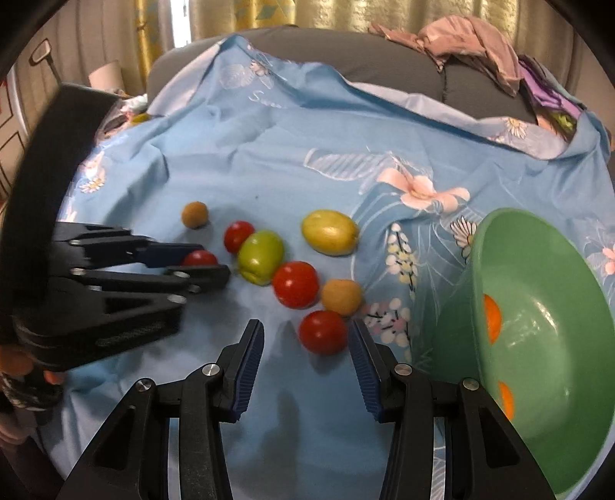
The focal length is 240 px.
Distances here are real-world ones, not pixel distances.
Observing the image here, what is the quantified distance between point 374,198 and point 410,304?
4.15 inches

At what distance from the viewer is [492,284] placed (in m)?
0.15

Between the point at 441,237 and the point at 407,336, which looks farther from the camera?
the point at 441,237

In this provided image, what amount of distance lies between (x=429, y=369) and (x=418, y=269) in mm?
66

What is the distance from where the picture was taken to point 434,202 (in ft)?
0.59

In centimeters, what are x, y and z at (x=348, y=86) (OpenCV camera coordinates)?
(8.3, -35.2, 37.0)

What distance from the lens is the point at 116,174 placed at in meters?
0.27

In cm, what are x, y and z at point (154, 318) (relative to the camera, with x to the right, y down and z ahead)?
(-6.2, 2.2, 8.1)

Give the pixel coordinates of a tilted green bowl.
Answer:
[557, 327]

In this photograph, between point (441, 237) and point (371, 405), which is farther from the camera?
point (441, 237)

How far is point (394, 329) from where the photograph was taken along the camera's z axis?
0.12 m

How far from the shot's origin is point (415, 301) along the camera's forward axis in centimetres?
12.8

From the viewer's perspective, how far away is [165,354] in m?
0.14

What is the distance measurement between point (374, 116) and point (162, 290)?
467 millimetres

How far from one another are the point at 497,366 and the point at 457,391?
4.67 inches

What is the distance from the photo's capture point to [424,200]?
0.590 ft

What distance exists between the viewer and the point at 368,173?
22.3cm
